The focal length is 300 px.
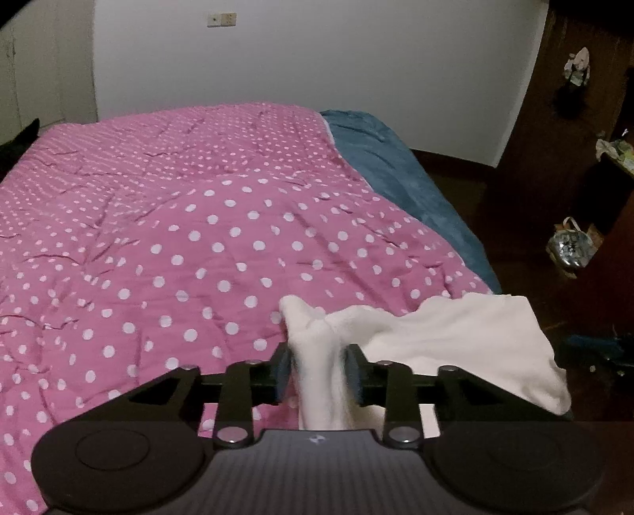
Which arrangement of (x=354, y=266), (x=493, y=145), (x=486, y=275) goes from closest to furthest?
(x=354, y=266) → (x=486, y=275) → (x=493, y=145)

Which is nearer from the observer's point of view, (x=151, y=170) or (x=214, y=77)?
(x=151, y=170)

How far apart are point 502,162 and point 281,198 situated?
2757mm

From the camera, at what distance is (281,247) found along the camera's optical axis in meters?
0.248

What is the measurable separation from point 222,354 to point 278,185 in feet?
0.566

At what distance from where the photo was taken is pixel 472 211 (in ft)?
6.112

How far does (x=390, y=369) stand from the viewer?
0.102 m

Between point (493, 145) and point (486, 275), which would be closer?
point (486, 275)

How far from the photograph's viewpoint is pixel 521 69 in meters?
1.546

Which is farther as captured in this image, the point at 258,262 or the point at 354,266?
the point at 354,266

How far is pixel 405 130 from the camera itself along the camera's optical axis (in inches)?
77.52

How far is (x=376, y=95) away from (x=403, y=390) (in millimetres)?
2135

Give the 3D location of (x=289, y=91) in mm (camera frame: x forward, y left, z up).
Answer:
(1608, 194, 1205)

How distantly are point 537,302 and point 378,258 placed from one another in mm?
1500

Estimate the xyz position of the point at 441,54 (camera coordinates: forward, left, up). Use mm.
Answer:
(1507, -871, 1602)

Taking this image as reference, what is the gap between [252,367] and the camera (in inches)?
4.08

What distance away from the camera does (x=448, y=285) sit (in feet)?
0.936

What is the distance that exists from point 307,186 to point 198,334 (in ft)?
0.635

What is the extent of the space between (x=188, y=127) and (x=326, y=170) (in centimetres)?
40.8

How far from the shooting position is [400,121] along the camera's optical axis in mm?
1915

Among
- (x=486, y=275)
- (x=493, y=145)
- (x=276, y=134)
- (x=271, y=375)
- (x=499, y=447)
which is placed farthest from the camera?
(x=493, y=145)

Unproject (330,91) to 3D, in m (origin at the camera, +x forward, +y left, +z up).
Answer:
(1.666, -0.072, 1.240)

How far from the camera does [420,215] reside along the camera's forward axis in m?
0.564
